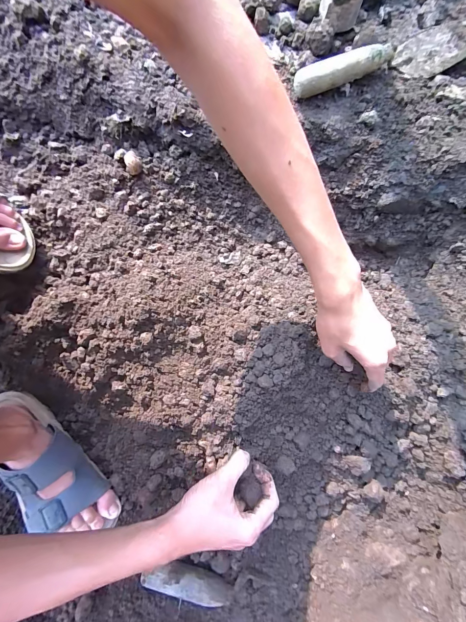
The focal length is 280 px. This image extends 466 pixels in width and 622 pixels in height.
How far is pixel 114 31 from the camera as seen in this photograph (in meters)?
0.442

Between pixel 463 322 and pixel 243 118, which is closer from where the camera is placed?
pixel 243 118

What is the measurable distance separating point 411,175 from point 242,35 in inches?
13.54

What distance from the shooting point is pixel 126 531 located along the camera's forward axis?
0.286m

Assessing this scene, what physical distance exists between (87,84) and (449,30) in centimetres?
55.2

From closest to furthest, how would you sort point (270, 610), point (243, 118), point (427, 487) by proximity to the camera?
1. point (243, 118)
2. point (270, 610)
3. point (427, 487)

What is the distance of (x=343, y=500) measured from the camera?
0.446m

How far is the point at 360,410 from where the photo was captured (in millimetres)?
398

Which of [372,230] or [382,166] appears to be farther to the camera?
[372,230]

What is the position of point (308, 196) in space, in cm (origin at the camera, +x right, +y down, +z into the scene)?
(6.3, -9.5, 23.7)

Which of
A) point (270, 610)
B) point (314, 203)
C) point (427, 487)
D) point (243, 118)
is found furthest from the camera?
point (427, 487)

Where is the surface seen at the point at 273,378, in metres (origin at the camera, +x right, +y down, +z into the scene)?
(0.050, 0.083, 0.349)

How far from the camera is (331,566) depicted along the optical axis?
1.344 feet

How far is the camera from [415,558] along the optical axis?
0.415 metres

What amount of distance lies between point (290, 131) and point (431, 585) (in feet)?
1.814

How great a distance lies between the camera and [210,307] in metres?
0.414

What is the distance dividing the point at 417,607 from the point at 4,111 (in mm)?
937

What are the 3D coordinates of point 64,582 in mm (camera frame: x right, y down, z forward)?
(-143, 230, 241)

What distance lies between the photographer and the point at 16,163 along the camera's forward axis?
49.1 cm

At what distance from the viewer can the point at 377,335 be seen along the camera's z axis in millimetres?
304

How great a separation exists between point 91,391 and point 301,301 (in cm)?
33.9

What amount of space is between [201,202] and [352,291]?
12.72 inches

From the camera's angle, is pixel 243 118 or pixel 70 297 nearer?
pixel 243 118
